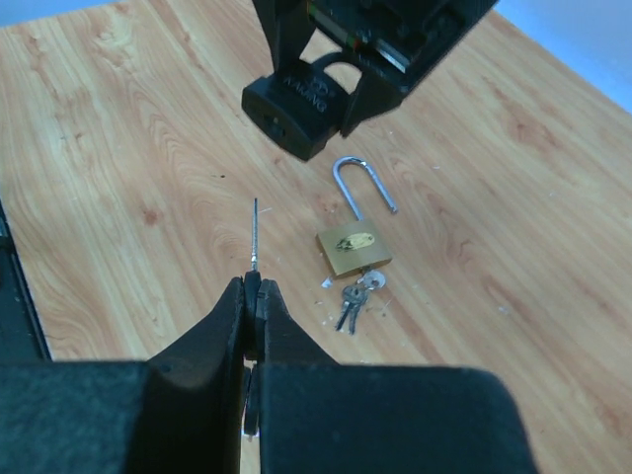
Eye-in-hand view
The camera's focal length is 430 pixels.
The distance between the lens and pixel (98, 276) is 346 millimeters.
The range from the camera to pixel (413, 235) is 423 millimeters.
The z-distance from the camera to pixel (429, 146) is 490 millimeters.
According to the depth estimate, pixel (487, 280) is 411 millimeters from the camera.
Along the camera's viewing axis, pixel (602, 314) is 413 millimeters out.
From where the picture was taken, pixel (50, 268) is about 341 millimeters away.
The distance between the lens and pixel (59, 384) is 31 millimeters.
